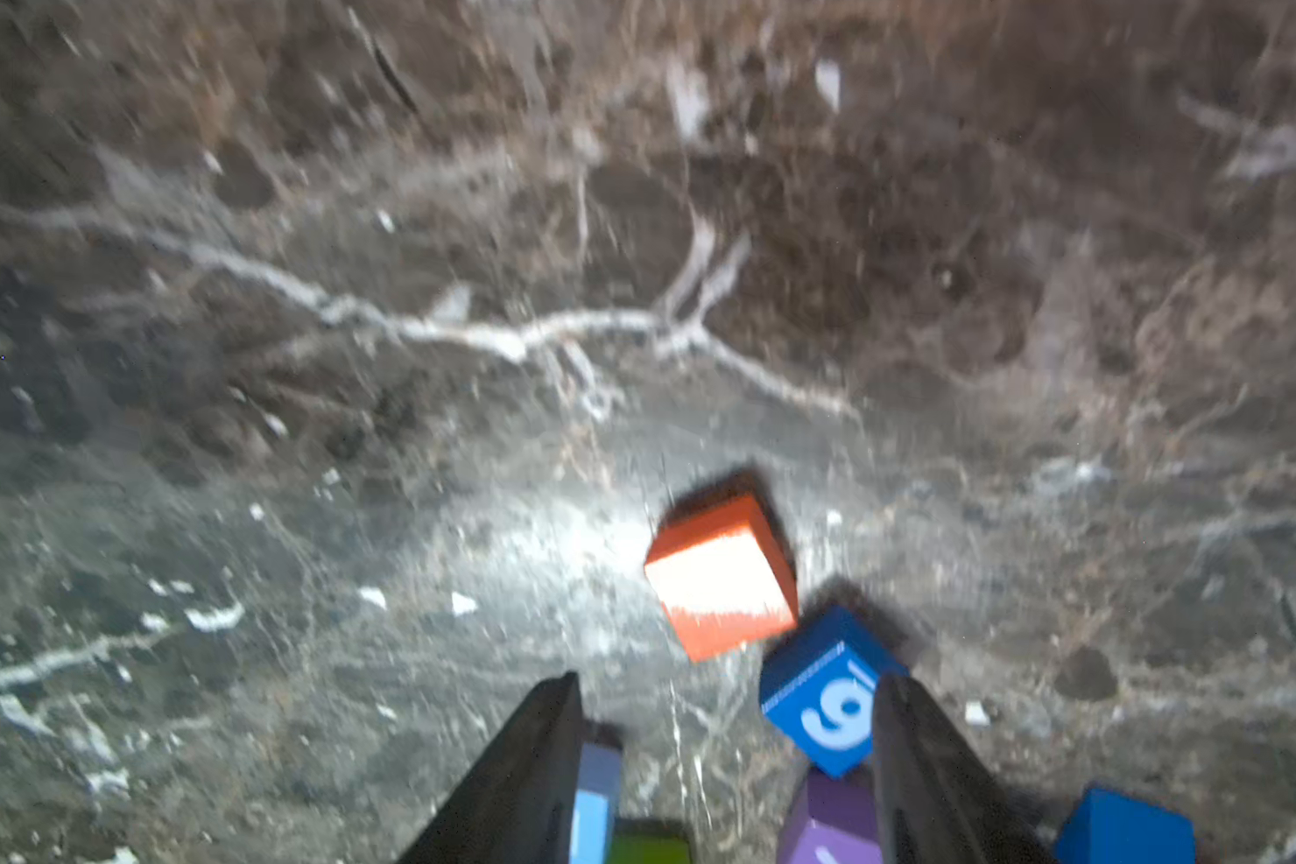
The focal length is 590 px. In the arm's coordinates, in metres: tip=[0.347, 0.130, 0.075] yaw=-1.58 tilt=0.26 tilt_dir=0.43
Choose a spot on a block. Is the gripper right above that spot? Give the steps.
Block: pixel (719, 571)
Where the gripper would land: (747, 552)
Gap right in the picture ≈ -0.007 m
Gap up in the picture ≈ -0.005 m
Picture right, in the arm's axes = (cos(yaw), sin(yaw)) = (cos(-1.58), sin(-1.58)) = (-0.009, -1.000)
Picture up, in the arm's axes = (-sin(yaw), cos(yaw)) = (1.000, -0.009)
Move = gap right × picture right + gap up × picture up = -0.007 × (-0.009, -1.000) + (-0.005) × (1.000, -0.009) = (-0.005, 0.007) m
New position = tip + move = (0.347, 0.130) + (-0.005, 0.007) = (0.342, 0.137) m
Length of the move = √((-0.005)² + 0.007²) = 0.009 m
Lined up (within 0.02 m)? 0.009 < 0.02, so yes
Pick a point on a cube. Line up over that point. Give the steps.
Cube: pixel (1127, 840)
Where the gripper would land: (747, 552)
Gap right in the picture ≈ 0.104 m
Gap up in the picture ≈ -0.081 m
Picture right, in the arm's axes = (cos(yaw), sin(yaw)) = (cos(-1.58), sin(-1.58)) = (-0.009, -1.000)
Picture up, in the arm's axes = (-sin(yaw), cos(yaw)) = (1.000, -0.009)
Move = gap right × picture right + gap up × picture up = 0.104 × (-0.009, -1.000) + (-0.081) × (1.000, -0.009) = (-0.082, -0.103) m
New position = tip + move = (0.347, 0.130) + (-0.082, -0.103) = (0.265, 0.027) m
Length of the move = √((-0.082)² + (-0.103)²) = 0.132 m
Lined up before moving (within 0.02 m)? 0.132 ≥ 0.02, so no
